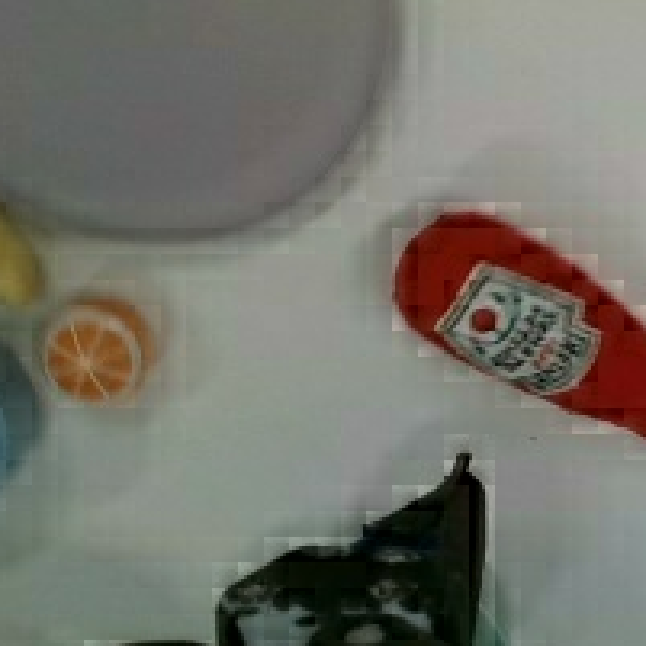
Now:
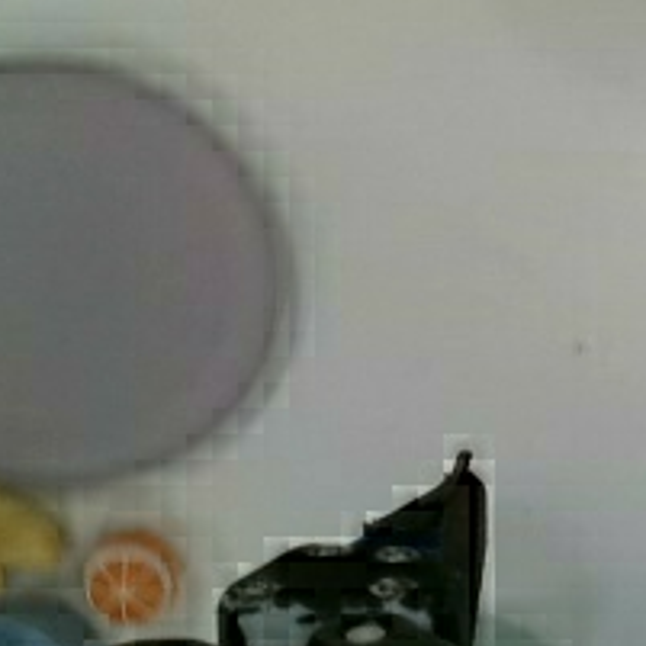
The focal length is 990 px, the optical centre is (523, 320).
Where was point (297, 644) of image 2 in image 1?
on the gripper
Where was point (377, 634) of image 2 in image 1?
on the gripper
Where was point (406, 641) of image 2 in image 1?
on the gripper
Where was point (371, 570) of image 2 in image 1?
on the gripper
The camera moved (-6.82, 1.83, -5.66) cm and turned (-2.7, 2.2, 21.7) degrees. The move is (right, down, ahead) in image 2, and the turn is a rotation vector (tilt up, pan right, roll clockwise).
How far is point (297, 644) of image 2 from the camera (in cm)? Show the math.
In image 1: it moves with the camera, so can't triangulate
Depth ≈ 10.7 cm
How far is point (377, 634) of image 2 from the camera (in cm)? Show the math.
In image 1: it moves with the camera, so can't triangulate
Depth ≈ 10.1 cm
